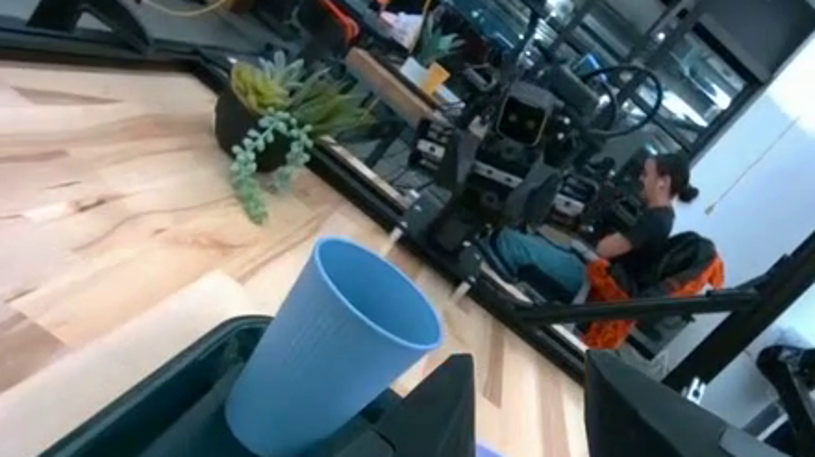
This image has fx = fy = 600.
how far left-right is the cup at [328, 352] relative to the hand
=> 7.8 cm to the left
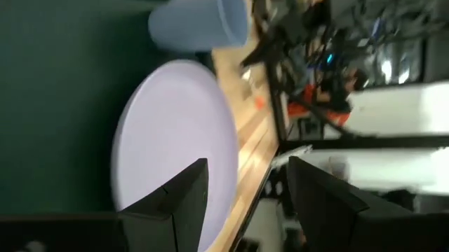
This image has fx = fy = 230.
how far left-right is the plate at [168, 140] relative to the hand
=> 8.6 cm to the left
